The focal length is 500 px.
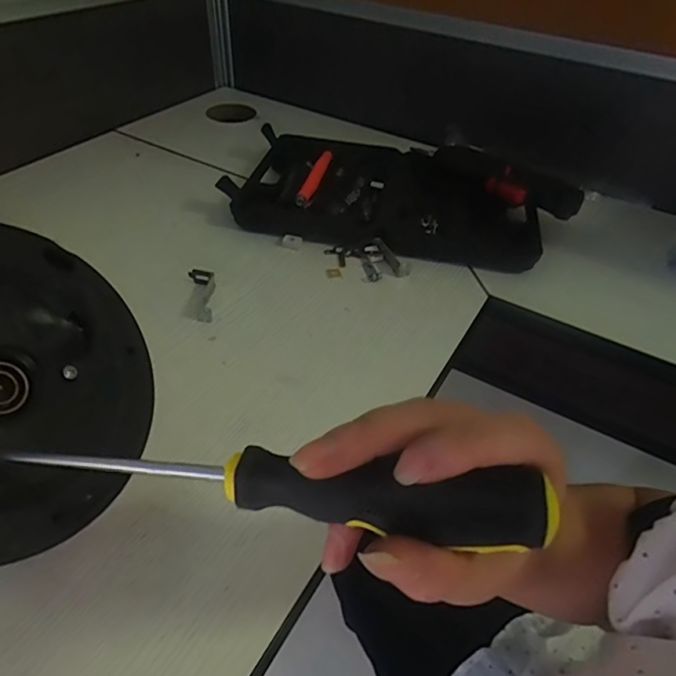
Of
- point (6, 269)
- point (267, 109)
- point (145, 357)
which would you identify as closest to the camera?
point (6, 269)

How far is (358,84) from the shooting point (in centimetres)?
80.1

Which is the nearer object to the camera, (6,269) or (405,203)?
(6,269)

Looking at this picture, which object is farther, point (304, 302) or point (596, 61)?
point (596, 61)

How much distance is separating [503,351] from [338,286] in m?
0.200

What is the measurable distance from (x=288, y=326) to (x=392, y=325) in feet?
0.318

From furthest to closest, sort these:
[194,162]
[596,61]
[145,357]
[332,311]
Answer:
[194,162]
[596,61]
[332,311]
[145,357]

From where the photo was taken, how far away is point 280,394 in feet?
1.325

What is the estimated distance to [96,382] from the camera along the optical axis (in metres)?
0.266

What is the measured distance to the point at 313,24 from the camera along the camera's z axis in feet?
2.575

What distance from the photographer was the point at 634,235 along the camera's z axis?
550mm

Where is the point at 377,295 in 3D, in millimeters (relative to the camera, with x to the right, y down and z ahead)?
(39, -42, 497)

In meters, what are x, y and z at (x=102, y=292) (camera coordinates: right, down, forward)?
(-0.129, -0.025, 0.277)

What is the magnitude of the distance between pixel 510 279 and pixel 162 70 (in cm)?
71.9

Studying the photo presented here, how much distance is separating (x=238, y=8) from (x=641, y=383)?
0.834 metres

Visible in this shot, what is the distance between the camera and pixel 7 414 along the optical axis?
0.764 feet

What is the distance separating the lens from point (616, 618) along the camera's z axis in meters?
0.268

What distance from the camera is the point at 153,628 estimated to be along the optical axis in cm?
28.3

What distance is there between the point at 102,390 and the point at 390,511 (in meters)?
0.182

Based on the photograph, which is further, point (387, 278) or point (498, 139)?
point (498, 139)

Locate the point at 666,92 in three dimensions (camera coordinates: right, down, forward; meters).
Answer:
(0.372, -0.278, 0.573)

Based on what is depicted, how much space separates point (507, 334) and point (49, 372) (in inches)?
16.77

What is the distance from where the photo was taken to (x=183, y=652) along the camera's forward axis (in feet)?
0.900
